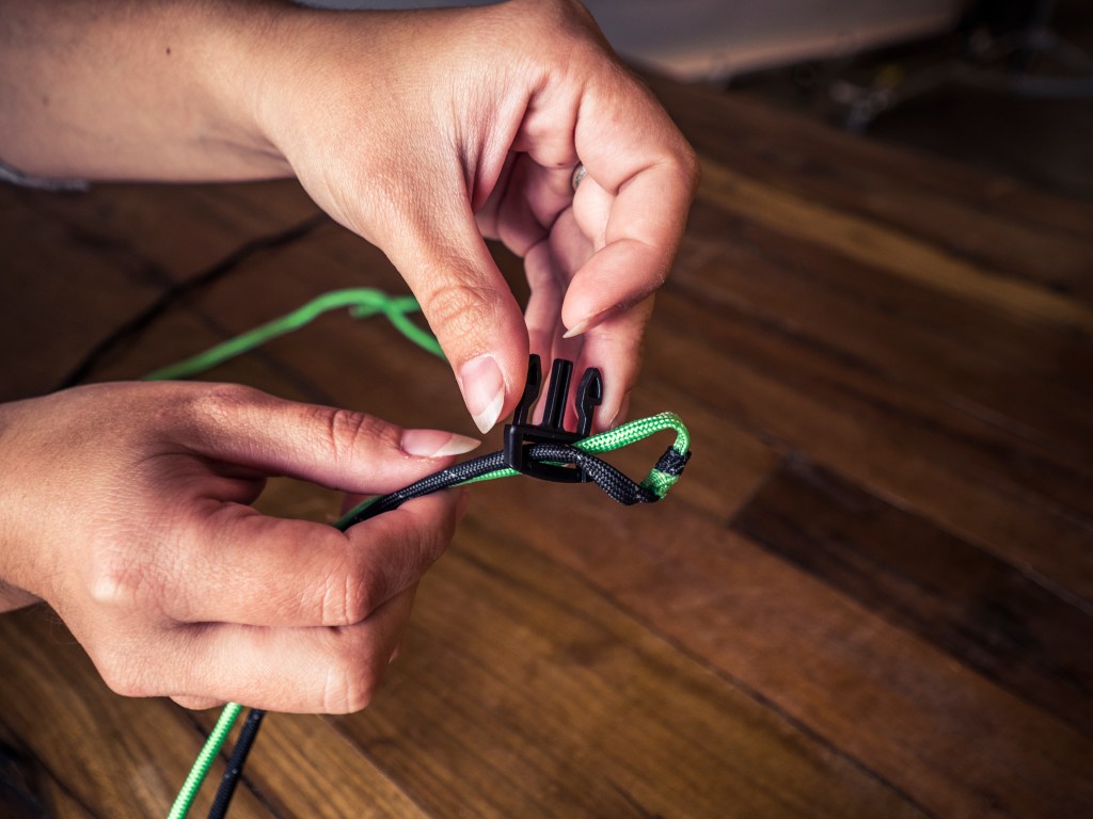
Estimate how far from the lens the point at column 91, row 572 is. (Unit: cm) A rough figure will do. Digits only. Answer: 23
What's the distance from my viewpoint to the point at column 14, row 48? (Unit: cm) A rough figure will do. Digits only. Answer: 35
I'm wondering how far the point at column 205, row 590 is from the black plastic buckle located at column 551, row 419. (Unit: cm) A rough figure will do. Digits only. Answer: 9
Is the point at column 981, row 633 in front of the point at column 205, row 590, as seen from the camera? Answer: no
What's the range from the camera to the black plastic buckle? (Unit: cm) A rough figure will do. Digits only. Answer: 27
